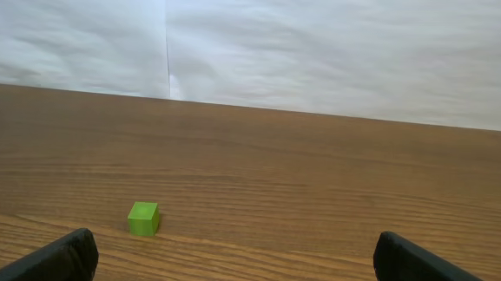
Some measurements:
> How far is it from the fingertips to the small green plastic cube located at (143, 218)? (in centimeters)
23.4 cm.
